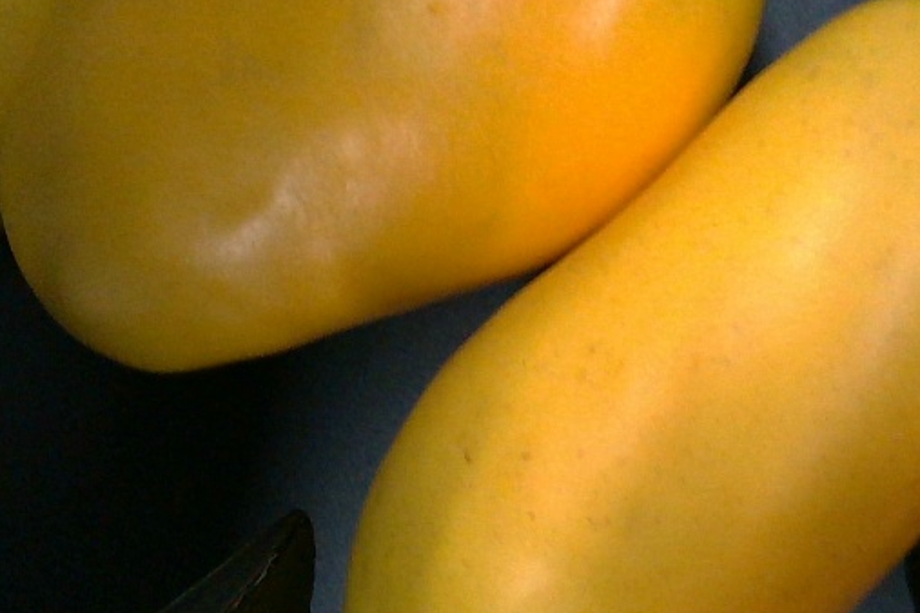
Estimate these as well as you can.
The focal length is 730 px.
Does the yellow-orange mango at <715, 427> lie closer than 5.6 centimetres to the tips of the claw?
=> yes
